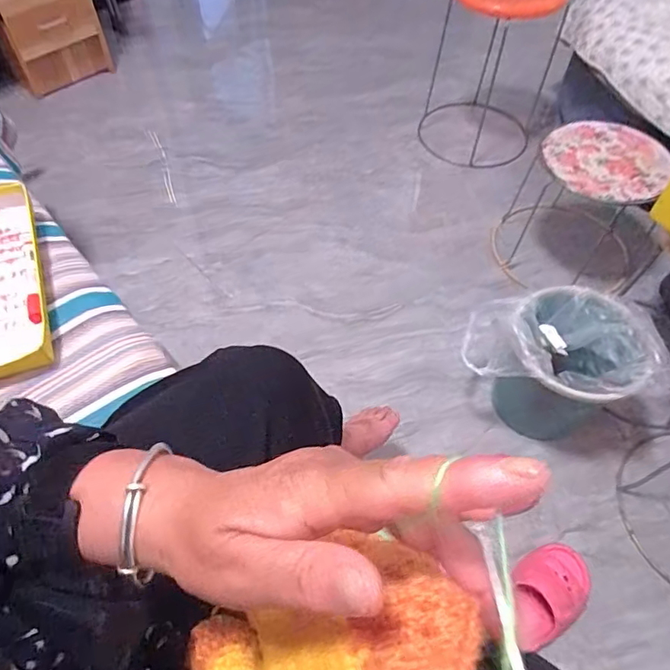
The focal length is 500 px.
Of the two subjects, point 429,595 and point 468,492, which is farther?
point 429,595

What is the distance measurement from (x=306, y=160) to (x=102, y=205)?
70.3cm

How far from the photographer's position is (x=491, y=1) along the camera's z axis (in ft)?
5.423

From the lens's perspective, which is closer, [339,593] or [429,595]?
[339,593]

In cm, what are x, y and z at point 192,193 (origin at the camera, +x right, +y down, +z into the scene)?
(-46.9, -45.8, 161.6)

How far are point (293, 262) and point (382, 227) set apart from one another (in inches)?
12.68

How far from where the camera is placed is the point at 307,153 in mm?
1773

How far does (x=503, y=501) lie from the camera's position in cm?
14.4

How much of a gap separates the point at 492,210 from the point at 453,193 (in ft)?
0.491

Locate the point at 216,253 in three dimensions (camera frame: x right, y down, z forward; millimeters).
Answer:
(-344, -232, 1427)

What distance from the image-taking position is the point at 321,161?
1.744 metres

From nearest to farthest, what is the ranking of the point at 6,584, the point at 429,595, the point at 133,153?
1. the point at 429,595
2. the point at 6,584
3. the point at 133,153

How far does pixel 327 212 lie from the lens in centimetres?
156.5

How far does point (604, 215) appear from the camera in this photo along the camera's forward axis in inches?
60.98

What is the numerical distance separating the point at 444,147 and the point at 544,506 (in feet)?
4.293

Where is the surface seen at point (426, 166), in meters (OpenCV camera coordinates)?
(0.312, -0.585, 1.791)

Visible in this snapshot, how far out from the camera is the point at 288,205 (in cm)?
158.7

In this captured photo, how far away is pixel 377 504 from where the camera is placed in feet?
0.531

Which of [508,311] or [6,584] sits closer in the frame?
[6,584]

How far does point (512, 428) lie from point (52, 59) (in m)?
2.244

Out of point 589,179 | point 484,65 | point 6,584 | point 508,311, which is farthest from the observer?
point 484,65

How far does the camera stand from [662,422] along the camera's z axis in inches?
46.90

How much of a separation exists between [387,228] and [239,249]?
17.72 inches
